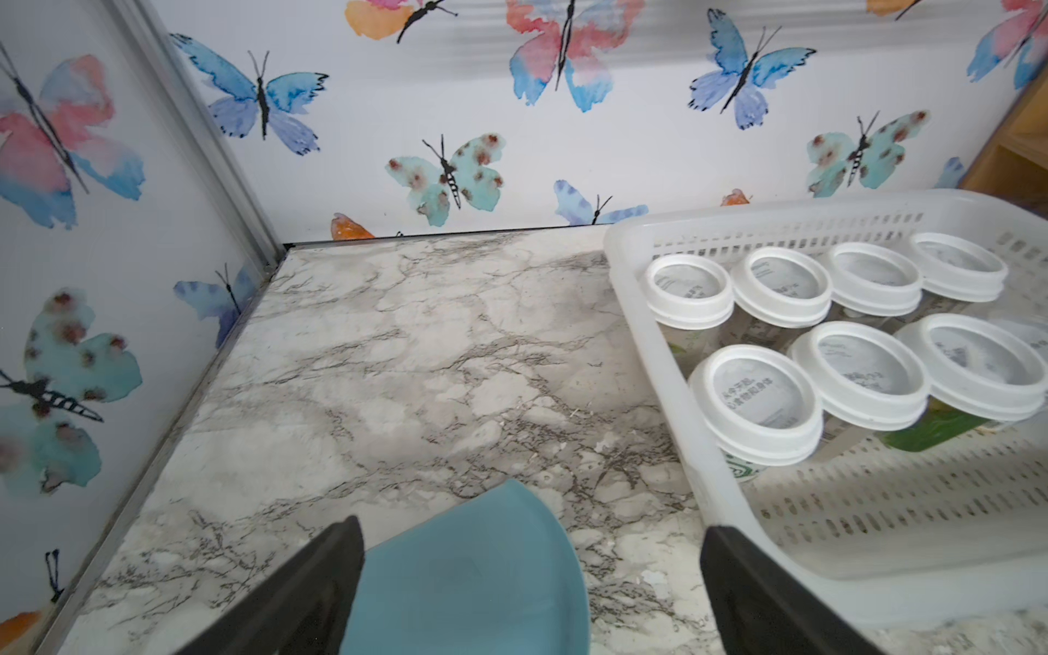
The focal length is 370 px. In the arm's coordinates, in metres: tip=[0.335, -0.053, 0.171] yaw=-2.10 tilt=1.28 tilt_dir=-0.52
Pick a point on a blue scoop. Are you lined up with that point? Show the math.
Blue scoop: at (475, 583)
Going straight down, the gripper lands at: (535, 650)
Error right in the picture ≈ -0.037 m
Error up in the picture ≈ 0.030 m
Picture right, in the arm's axes = (cos(yaw), sin(yaw)) = (cos(-2.10), sin(-2.10)) = (-0.505, -0.863)
Picture up, in the arm's axes = (-sin(yaw), cos(yaw)) = (0.863, -0.505)
Move = error right × picture right + error up × picture up = -0.037 × (-0.505, -0.863) + 0.030 × (0.863, -0.505) = (0.045, 0.017) m
New position = tip + move = (0.335, -0.053) + (0.045, 0.017) = (0.380, -0.036) m
Length of the move = √(0.045² + 0.017²) = 0.048 m
Lined up (within 0.02 m)? 0.048 ≥ 0.02, so no
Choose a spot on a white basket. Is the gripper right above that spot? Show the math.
White basket: at (911, 537)
Going straight down, the gripper lands at: (535, 650)
Error right in the picture ≈ 0.243 m
Error up in the picture ≈ 0.053 m
Picture right, in the arm's axes = (cos(yaw), sin(yaw)) = (cos(-2.10), sin(-2.10)) = (-0.505, -0.863)
Picture up, in the arm's axes = (-sin(yaw), cos(yaw)) = (0.863, -0.505)
Move = error right × picture right + error up × picture up = 0.243 × (-0.505, -0.863) + 0.053 × (0.863, -0.505) = (-0.077, -0.236) m
New position = tip + move = (0.335, -0.053) + (-0.077, -0.236) = (0.258, -0.289) m
Length of the move = √((-0.077)² + (-0.236)²) = 0.248 m
Lined up (within 0.02 m)? 0.248 ≥ 0.02, so no
